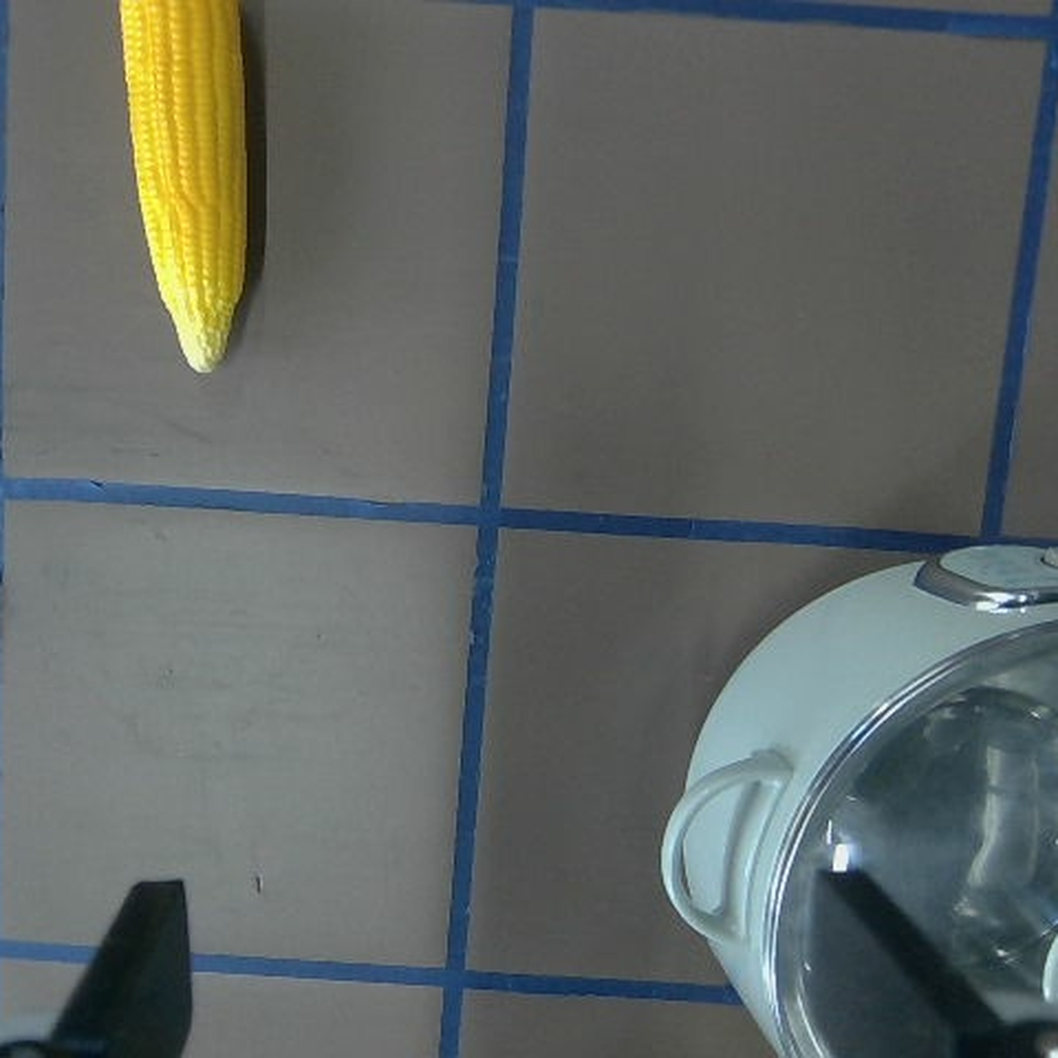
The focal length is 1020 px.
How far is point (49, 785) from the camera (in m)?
0.510
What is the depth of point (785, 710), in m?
0.405
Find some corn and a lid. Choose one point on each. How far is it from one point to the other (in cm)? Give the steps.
Corn: at (177, 42), depth ≈ 42.6 cm
Lid: at (966, 799), depth ≈ 46.4 cm
Offset in the image plane ≈ 48.0 cm
Depth offset = 46.4 - 42.6 = 3.8 cm
Distance = sqrt(offset in the image plane^2 + depth offset^2) = sqrt(48.0^2 + 3.8^2) = 48.2 cm
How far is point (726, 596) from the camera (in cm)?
49.4
